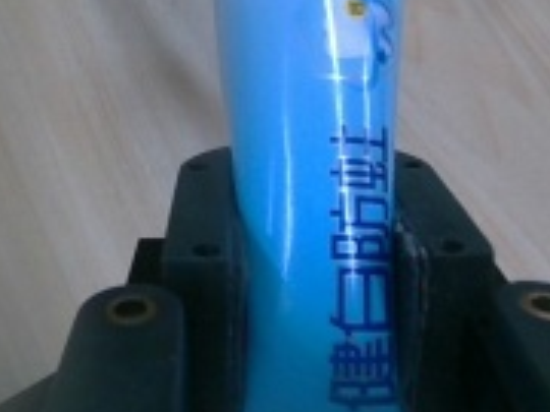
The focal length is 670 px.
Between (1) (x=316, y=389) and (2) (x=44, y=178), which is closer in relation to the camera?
(1) (x=316, y=389)

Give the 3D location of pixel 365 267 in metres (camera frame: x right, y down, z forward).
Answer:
(0.011, 0.007, 0.084)

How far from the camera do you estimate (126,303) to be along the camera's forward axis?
0.235ft

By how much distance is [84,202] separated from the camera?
0.199m

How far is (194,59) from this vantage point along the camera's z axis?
8.52 inches

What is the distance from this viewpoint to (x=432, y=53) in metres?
0.218

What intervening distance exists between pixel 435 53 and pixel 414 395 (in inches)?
6.25

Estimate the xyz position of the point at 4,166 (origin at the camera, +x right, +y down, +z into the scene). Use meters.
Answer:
(-0.085, -0.012, 0.203)

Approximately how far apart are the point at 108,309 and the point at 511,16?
0.196m

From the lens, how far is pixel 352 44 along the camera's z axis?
8.3 cm

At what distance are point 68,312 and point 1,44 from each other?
0.318 ft

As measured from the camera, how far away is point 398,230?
8.4 centimetres

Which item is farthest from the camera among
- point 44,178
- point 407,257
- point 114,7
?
point 114,7

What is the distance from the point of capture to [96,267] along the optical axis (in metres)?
0.193

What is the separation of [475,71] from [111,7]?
0.124 meters

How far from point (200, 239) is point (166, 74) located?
14.6cm

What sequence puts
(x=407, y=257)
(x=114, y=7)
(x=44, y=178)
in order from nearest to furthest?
(x=407, y=257) < (x=44, y=178) < (x=114, y=7)

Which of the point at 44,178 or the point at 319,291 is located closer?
the point at 319,291

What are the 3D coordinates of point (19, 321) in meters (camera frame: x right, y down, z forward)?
(-0.072, 0.033, 0.187)

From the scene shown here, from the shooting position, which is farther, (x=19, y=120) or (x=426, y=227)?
(x=19, y=120)

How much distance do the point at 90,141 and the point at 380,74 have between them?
0.462 ft

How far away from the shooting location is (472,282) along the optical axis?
0.077 metres

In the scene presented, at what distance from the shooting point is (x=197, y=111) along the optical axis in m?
0.210
